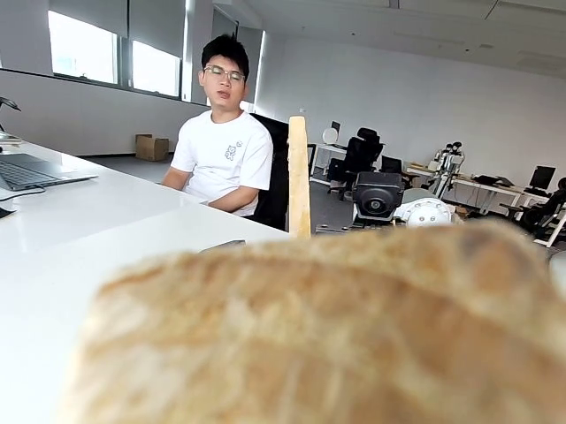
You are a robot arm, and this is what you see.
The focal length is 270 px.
The spot at pixel (x=117, y=189) lies at roughly 83.1 centimetres from the camera.
Along the camera's viewing axis, the spot at pixel (x=11, y=329) is 33.3 centimetres out.
From the camera, the spot at pixel (x=218, y=202) is more distant than the spot at pixel (x=120, y=186) by 26.7 centimetres.
In camera coordinates, the spot at pixel (x=90, y=274) has a depth of 46.0 centimetres.
